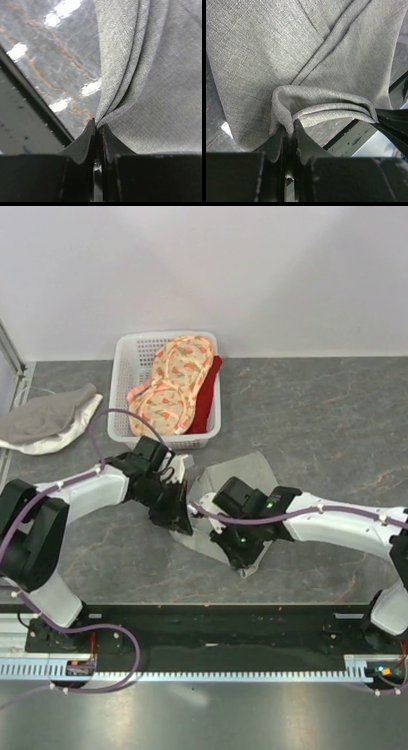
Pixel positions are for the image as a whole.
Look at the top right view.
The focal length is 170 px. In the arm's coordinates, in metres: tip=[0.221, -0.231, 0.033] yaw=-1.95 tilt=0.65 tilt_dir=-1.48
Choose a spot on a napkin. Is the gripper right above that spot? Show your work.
Napkin: pixel (260, 54)
Going straight down, the gripper lands at: (276, 107)
Error right in the picture ≈ -0.010 m
Error up in the picture ≈ 0.057 m
Picture right, in the arm's axes = (cos(yaw), sin(yaw)) = (cos(-1.95), sin(-1.95)) = (-0.370, -0.929)
Picture up, in the arm's axes = (-sin(yaw), cos(yaw)) = (0.929, -0.370)
Move = error right · picture right + error up · picture up = -0.010 · (-0.370, -0.929) + 0.057 · (0.929, -0.370) = (0.057, -0.012) m
Goal = tip + move = (0.221, -0.231) + (0.057, -0.012) = (0.278, -0.243) m
Distance to move = √(0.057² + (-0.012)²) = 0.058 m
Lined up (within 0.02 m)? 0.058 ≥ 0.02, so no
